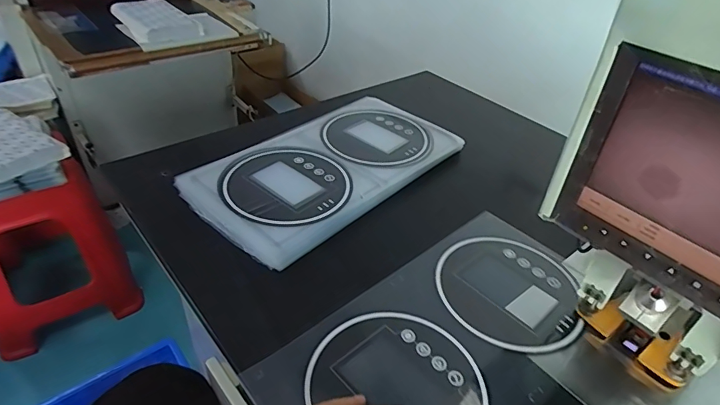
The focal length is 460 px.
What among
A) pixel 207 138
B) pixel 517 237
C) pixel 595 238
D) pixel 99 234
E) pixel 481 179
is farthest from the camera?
pixel 99 234

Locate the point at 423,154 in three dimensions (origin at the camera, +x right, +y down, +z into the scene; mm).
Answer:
(95, -72, 687)

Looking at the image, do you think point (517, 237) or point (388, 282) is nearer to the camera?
point (388, 282)

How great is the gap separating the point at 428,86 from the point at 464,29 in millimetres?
596

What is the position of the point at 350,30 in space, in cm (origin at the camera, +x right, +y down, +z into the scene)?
(-3.4, -59.6, 158.5)

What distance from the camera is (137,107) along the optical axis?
140.2cm

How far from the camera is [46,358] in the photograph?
1235 millimetres

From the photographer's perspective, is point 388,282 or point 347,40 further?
point 347,40

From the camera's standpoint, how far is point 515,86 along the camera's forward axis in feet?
4.817

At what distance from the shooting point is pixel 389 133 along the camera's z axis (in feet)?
2.375

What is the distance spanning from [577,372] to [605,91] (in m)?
0.323

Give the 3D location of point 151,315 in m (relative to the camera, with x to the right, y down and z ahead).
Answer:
(-0.612, 0.331, 1.336)

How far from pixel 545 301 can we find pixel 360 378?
0.766ft

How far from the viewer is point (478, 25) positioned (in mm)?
1388

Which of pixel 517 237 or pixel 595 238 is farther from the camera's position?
pixel 517 237

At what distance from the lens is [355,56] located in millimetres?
1643

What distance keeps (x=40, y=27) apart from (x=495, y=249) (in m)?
1.493

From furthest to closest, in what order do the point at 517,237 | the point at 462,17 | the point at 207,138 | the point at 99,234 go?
the point at 462,17
the point at 99,234
the point at 207,138
the point at 517,237

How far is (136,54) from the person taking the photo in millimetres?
1120

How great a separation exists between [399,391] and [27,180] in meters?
1.019

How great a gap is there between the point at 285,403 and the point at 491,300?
9.76 inches

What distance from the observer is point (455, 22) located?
4.654ft

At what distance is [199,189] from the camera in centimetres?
59.4
